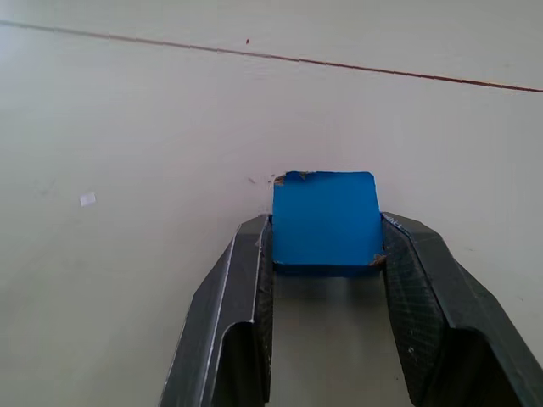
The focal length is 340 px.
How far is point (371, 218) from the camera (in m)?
0.10
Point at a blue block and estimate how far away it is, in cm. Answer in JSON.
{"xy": [327, 217], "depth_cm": 9.6}
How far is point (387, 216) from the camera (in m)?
0.09
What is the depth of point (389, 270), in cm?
8.6
